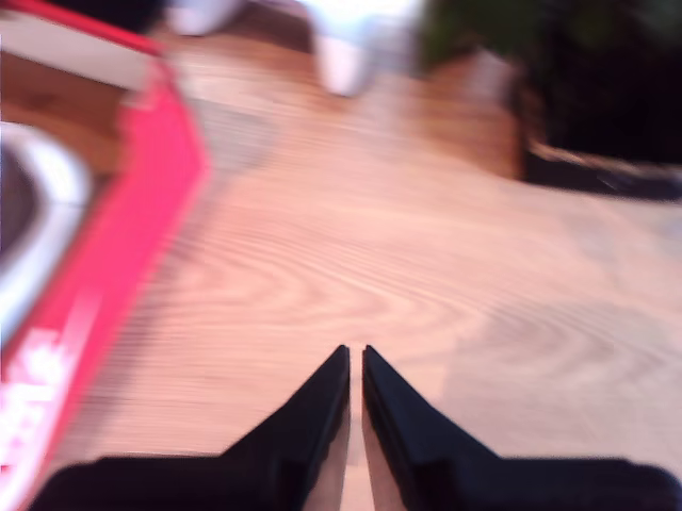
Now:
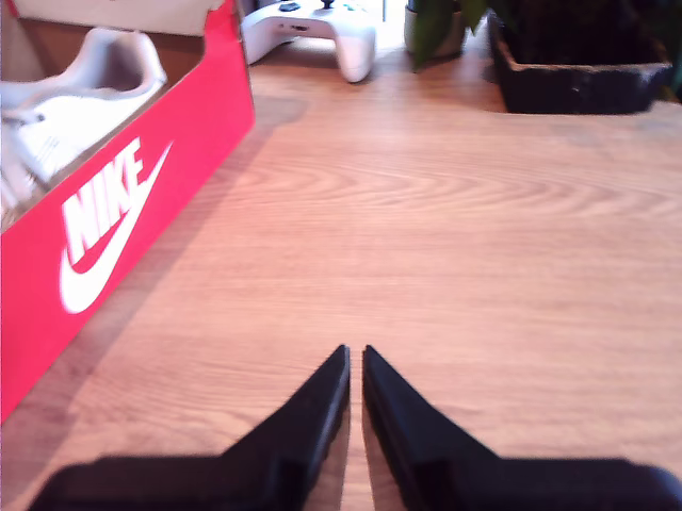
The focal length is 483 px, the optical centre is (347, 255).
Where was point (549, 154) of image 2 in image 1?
[551, 271]
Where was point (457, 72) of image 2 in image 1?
[470, 86]
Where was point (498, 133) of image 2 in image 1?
[500, 223]
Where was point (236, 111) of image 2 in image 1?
[183, 180]
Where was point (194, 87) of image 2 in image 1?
[122, 215]
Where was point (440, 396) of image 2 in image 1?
out of view
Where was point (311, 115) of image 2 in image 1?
[281, 157]
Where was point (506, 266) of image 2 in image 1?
hidden
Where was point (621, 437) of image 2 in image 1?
out of view
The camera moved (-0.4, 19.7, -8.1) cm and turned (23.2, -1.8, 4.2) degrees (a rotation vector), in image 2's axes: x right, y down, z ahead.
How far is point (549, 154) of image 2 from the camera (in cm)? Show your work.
Match in image 1: (551, 271)
Lens distortion: small
Corrected for the turn = (551, 271) rotated by (-23.2, 1.8, -4.2) degrees = (599, 465)
Disparity in y = 465 - 154 = 311 px
Pixels from centre = 465 - 255 = 210 px
Depth = (focal length * move down - pixels from centre * move ahead) / disparity = (483 * 19.7 - 210 * (-8.1)) / 311 = (9515.1 - (-1701)) / 311 = 11216.1 / 311 = 36.1 cm
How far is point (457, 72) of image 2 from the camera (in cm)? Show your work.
Match in image 1: (470, 86)
Lens distortion: small
Corrected for the turn = (470, 86) rotated by (-23.2, 1.8, -4.2) degrees = (474, 279)
Disparity in y = 279 - 72 = 207 px
Pixels from centre = 279 - 255 = 24 px
Depth = (focal length * move down - pixels from centre * move ahead) / disparity = (483 * 19.7 - 24 * (-8.1)) / 207 = (9515.1 - (-194.4)) / 207 = 9709.5 / 207 = 46.9 cm
